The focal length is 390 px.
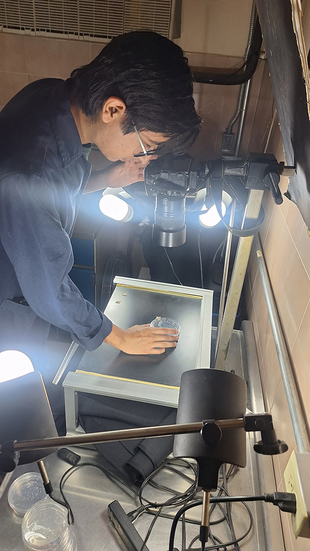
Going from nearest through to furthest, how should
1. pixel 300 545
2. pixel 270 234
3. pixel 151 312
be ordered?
pixel 300 545, pixel 151 312, pixel 270 234

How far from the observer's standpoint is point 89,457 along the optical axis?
3.46ft

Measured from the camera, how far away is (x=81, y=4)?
6.19ft

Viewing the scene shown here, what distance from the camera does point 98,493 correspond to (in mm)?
980

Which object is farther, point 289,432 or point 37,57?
point 37,57

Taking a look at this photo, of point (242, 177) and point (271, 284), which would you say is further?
point (271, 284)

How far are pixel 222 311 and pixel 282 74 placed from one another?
0.90 meters

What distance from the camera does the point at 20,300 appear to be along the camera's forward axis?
45.6 inches

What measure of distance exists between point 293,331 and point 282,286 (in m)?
0.22

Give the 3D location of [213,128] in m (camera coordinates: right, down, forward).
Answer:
(0.32, -0.81, 2.15)

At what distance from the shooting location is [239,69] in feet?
6.48

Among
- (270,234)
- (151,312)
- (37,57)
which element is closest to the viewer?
(151,312)

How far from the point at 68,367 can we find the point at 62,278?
0.84ft

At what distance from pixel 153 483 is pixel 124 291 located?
623 millimetres

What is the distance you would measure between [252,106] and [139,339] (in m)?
1.55

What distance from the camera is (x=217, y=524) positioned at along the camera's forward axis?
3.06 feet

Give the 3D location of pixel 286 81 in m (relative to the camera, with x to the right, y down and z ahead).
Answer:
(0.17, -0.24, 0.49)

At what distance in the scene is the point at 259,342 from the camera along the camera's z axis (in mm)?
1448

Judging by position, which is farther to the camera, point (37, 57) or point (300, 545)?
point (37, 57)

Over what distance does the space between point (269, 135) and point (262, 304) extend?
88cm

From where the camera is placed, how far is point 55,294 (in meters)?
0.97

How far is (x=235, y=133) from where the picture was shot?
2143 millimetres

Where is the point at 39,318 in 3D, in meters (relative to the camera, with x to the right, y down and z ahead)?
(-0.37, 0.13, 1.24)
